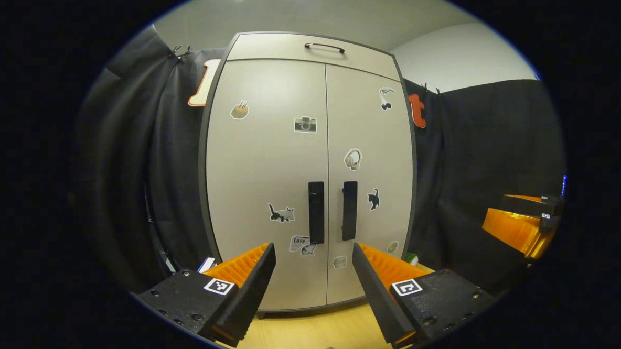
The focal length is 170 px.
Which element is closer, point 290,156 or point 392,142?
point 290,156

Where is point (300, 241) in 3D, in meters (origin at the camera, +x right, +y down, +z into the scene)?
(-0.021, 0.155, 0.319)

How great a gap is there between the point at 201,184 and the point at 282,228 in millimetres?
186

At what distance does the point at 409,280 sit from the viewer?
65mm

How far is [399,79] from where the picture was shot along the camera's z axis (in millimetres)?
374

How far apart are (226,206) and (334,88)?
14.23 inches

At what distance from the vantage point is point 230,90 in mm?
280

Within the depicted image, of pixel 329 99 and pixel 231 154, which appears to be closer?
pixel 231 154

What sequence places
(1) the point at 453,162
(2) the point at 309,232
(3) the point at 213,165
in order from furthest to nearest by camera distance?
(1) the point at 453,162
(2) the point at 309,232
(3) the point at 213,165

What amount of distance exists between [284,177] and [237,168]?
8.9 cm

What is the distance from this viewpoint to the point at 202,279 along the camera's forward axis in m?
0.061

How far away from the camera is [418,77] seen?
48.97 inches

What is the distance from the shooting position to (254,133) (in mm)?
294

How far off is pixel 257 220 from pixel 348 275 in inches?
11.24

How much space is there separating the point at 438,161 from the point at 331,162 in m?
0.952

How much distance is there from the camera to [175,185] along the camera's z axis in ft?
1.768

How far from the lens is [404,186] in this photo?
37.6 cm

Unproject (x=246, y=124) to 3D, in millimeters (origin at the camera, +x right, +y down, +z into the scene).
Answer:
(-123, -106, 290)

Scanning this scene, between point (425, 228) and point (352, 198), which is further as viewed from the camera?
point (425, 228)

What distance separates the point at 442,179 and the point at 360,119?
3.133ft

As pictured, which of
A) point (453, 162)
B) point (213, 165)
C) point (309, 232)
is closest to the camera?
point (213, 165)

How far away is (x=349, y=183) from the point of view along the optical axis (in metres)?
0.295

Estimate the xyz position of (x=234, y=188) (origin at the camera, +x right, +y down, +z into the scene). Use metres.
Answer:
(-0.142, 0.029, 0.288)
